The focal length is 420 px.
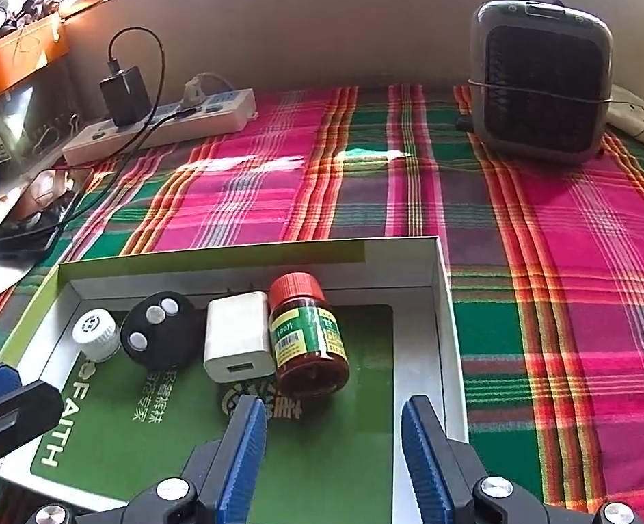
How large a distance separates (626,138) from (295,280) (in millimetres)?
390

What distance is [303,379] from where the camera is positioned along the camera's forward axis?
0.17 metres

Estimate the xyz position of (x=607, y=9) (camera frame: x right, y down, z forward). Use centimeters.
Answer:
(33.6, -31.4, 35.0)

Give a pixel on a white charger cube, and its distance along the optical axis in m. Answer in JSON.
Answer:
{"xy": [238, 347], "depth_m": 0.186}

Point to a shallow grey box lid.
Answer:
(446, 336)

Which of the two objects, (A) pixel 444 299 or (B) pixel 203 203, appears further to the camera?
(B) pixel 203 203

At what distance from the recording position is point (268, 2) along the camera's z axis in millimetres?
465

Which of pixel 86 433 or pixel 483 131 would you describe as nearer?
pixel 86 433

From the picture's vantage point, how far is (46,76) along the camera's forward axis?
1.689 feet

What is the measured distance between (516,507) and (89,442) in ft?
0.65

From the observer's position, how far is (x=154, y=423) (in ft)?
0.60

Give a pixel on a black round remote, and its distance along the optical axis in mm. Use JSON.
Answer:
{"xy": [160, 330], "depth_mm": 205}

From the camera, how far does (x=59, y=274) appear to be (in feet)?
0.79

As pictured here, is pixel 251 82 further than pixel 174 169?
Yes

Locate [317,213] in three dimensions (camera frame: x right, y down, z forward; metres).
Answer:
(-0.003, -0.034, 0.291)

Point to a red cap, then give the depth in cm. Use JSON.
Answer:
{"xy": [296, 288], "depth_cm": 19.5}

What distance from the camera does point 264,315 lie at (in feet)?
0.66

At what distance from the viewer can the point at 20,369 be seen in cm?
19.6

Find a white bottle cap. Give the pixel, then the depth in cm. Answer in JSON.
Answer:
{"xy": [97, 331], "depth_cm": 20.9}

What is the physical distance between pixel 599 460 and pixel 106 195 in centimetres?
44.0

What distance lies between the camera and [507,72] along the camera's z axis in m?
0.28

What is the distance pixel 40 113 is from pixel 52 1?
18.7cm
